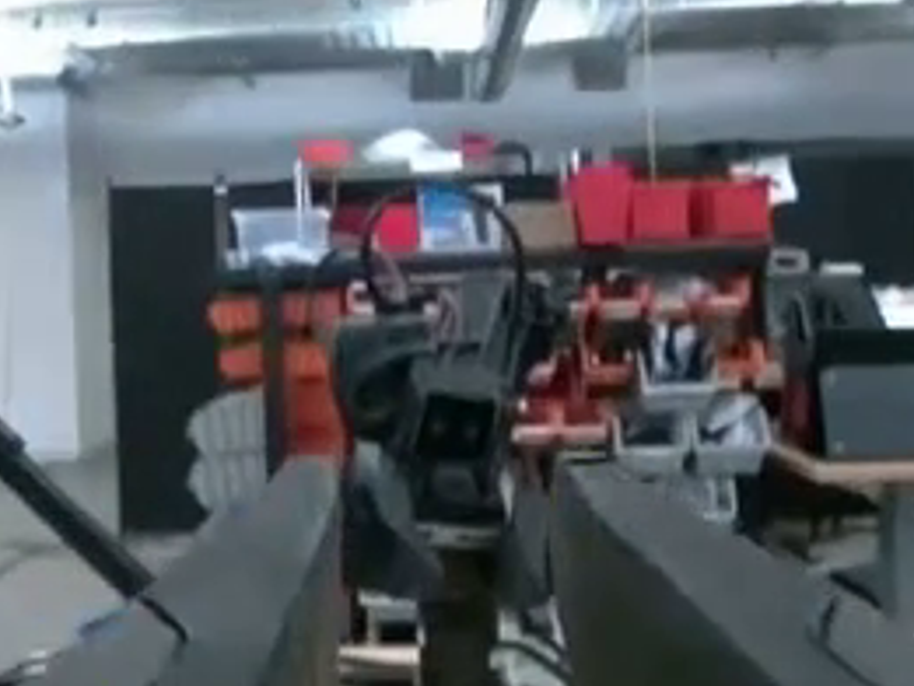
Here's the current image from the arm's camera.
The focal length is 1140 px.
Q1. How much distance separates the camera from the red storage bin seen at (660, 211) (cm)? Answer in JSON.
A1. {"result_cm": 236.3}

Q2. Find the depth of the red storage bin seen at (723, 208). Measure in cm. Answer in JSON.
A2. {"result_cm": 237.1}

